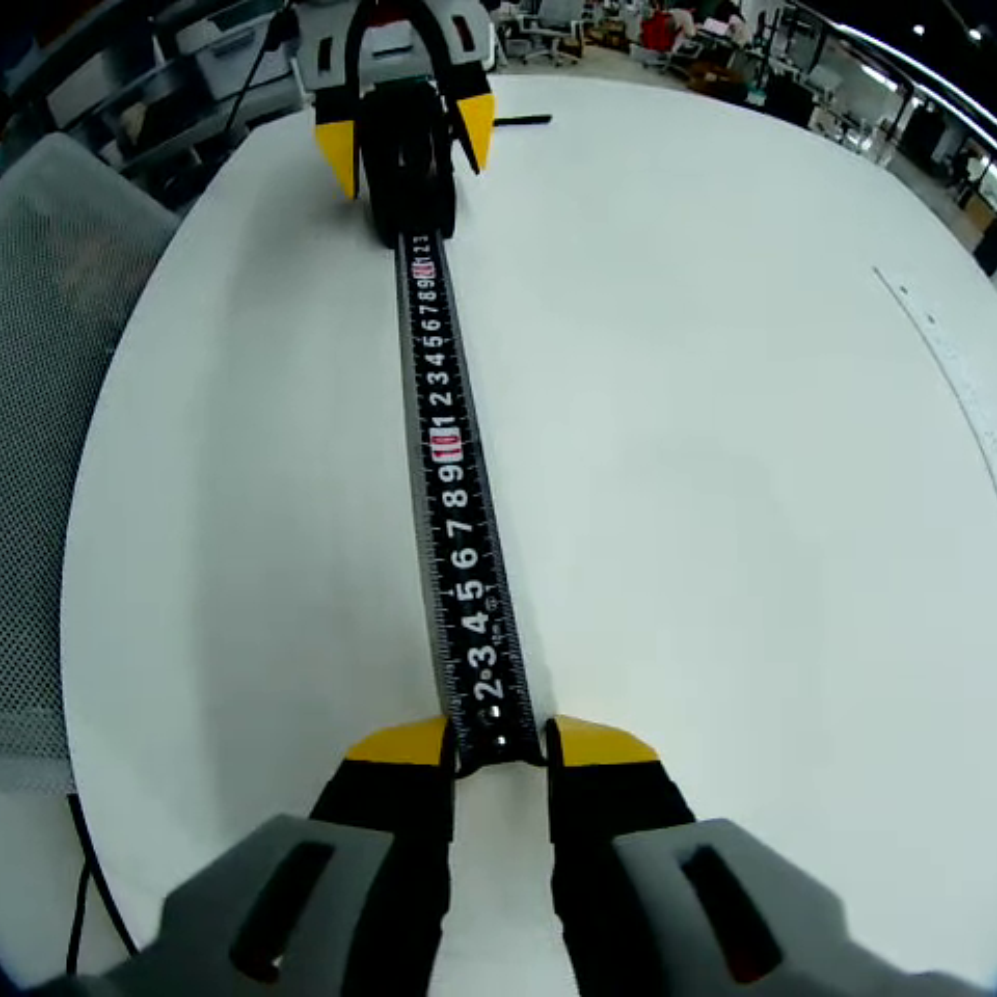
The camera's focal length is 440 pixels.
### Is the tape measure at (472, 628)'s width bigger than 0.012 m?
Yes.

### Camera-to-tape measure at (472, 628) range?
0.121 m.

